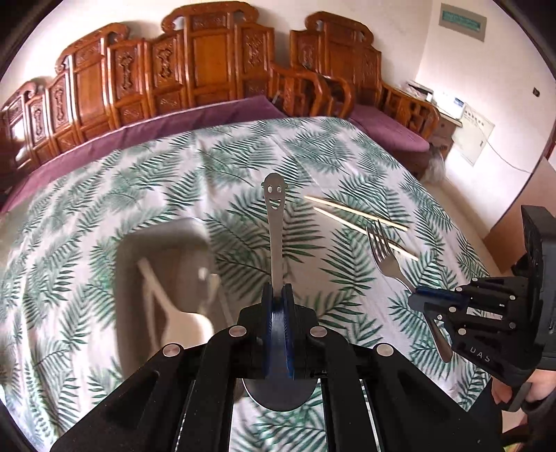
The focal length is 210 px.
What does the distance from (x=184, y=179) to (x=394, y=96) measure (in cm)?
143.6

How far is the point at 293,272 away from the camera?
0.270 m

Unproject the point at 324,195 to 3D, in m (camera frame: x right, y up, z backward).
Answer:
(0.082, 0.073, -0.368)

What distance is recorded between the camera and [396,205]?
0.377 meters

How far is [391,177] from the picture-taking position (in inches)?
17.24

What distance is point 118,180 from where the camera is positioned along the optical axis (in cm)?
35.9

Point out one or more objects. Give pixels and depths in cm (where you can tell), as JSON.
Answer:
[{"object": "floor", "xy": [457, 211], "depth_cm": 126.0}, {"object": "grey tray", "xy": [163, 278], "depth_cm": 24.5}, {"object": "steel spoon", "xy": [275, 223]}, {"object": "chopsticks", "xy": [352, 210], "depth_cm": 34.7}, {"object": "fork", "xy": [382, 250], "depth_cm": 30.2}]

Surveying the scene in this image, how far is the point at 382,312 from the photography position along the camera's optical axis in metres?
0.243

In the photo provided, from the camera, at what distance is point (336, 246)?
0.301 metres

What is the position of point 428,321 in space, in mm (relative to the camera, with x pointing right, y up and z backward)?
(137, -76, -147)

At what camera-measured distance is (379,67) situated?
1033 mm

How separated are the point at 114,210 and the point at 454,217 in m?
1.863

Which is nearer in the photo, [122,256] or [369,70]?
[122,256]

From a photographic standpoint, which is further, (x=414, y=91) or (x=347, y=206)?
(x=414, y=91)

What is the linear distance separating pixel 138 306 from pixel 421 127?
4.937ft

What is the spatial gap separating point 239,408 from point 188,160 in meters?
0.445

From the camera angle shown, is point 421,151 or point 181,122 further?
point 421,151

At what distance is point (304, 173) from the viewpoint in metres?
0.404
